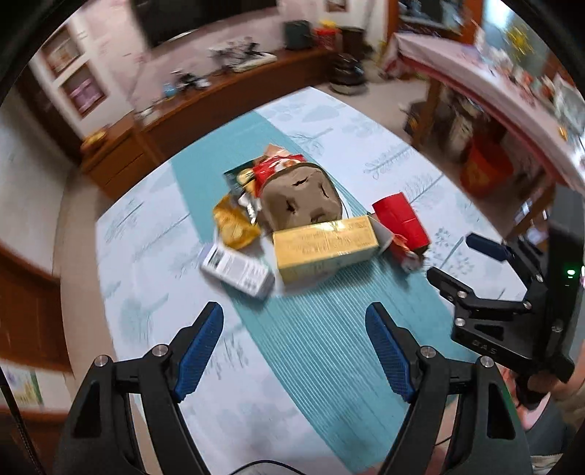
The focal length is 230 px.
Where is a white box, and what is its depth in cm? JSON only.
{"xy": [238, 270], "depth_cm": 26.0}
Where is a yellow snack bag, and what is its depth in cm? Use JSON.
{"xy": [234, 227], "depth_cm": 29.4}
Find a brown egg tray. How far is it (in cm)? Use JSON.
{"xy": [301, 195], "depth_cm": 25.2}
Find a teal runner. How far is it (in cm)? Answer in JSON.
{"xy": [314, 329], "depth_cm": 25.5}
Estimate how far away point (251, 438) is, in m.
0.20
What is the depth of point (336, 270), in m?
0.28
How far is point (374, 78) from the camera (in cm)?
154.5
